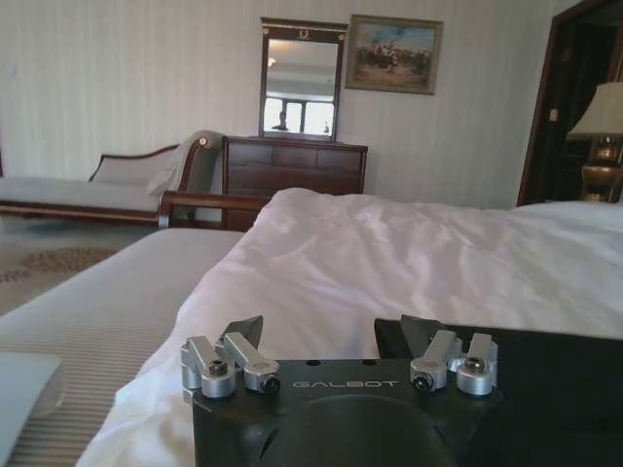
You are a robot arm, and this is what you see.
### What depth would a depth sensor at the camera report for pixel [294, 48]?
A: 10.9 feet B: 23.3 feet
A

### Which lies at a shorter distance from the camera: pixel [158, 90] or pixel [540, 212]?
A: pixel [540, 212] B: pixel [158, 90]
A

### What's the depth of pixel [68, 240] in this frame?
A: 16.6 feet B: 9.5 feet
B

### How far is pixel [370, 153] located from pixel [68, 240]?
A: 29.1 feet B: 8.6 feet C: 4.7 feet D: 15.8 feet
B

